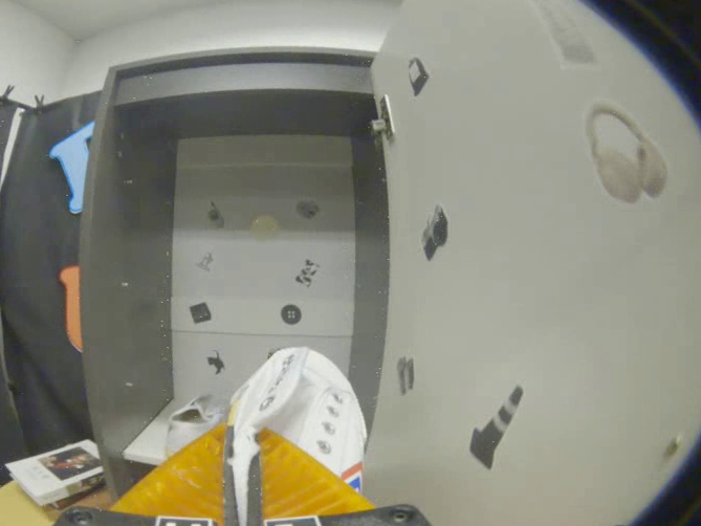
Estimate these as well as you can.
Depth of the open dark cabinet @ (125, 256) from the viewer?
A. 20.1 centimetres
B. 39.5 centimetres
B
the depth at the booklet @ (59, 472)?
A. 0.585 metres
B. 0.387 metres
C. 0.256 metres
B
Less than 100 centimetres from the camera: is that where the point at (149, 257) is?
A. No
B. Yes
B
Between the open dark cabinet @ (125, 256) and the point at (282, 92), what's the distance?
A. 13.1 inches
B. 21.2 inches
A
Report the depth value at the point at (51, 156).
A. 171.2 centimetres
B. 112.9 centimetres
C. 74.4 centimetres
C
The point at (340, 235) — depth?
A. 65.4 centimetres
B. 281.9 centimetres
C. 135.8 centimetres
A
